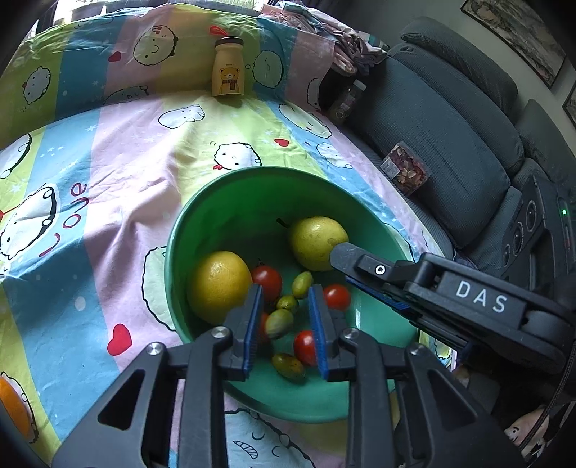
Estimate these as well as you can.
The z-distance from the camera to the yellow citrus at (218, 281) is 5 inches.
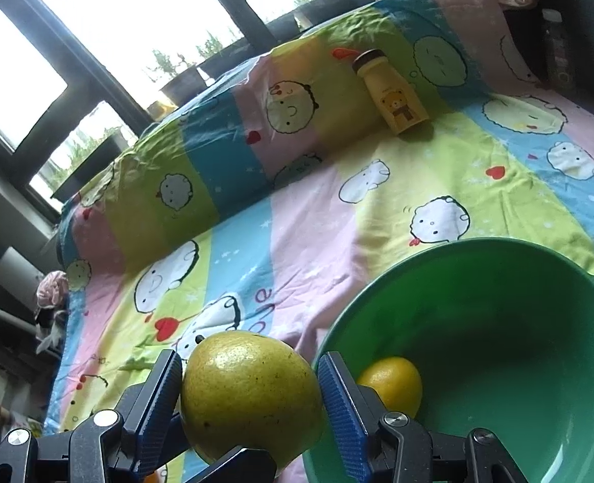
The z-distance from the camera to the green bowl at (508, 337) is 8 inches.
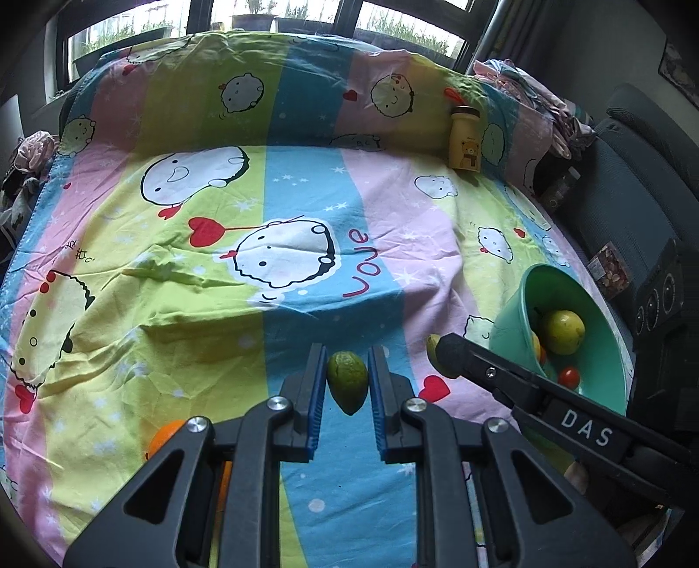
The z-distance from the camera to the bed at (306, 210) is 12 inches.
